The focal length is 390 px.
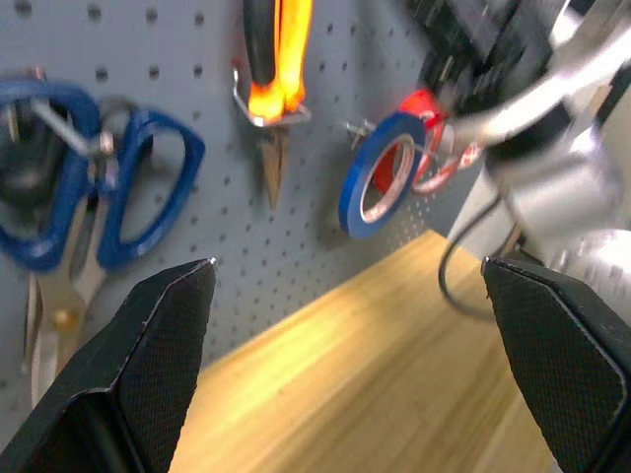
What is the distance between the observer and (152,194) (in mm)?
224

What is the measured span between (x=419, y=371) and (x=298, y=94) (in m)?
0.329

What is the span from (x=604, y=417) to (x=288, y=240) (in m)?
0.307

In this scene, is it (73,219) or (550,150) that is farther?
(550,150)

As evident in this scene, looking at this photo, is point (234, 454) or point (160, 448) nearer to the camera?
point (160, 448)

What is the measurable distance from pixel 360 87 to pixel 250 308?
0.734ft

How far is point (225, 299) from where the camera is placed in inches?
13.31

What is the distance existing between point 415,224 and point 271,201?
34.1 cm

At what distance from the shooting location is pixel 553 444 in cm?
7.3

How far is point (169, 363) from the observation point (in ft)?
0.239

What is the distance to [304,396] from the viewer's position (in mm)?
372

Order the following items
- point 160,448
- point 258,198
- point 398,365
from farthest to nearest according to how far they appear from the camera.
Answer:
point 398,365 > point 258,198 > point 160,448

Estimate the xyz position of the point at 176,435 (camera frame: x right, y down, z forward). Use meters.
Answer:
(-0.027, 0.039, 0.076)

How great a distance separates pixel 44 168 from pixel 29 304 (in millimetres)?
67

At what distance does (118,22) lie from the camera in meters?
0.164

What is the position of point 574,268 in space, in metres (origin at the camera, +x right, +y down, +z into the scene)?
(0.146, 0.017, 0.214)

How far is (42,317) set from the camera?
0.581ft

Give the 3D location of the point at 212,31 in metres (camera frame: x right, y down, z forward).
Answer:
(-0.051, -0.105, 0.195)

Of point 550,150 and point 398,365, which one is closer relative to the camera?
point 550,150

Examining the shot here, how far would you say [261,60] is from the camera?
0.659ft

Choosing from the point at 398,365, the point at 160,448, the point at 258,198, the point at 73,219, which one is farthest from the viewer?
the point at 398,365

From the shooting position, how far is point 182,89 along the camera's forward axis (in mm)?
200

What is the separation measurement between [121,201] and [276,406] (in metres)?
0.261
